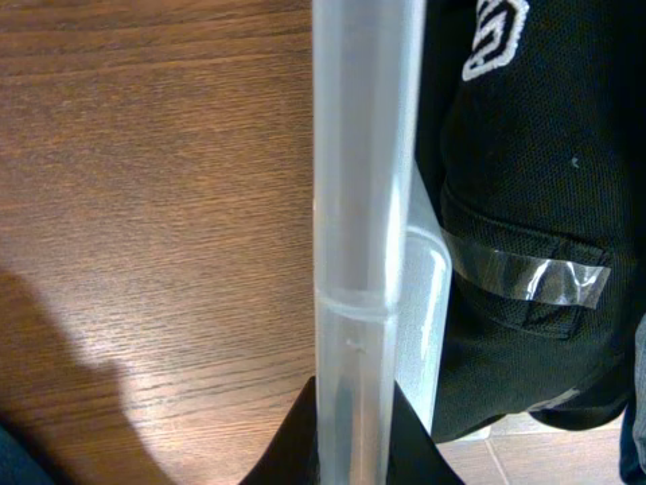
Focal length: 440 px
further back: the spot at pixel (217,183) or the spot at pixel (458,144)	spot at pixel (217,183)
true distance the spot at pixel (159,42) to the spot at pixel (183,454) (millimetres)	210
camera depth of the spot at pixel (560,194) (millimetres)	124
range the spot at pixel (560,194) to the spot at pixel (458,144) (millimetres)	34
the spot at pixel (217,183) / the spot at pixel (614,274) distance (millimetres)	149
distance camera to the spot at pixel (237,313) (millimetres)	211
range to the spot at pixel (183,454) (millimetres)	248
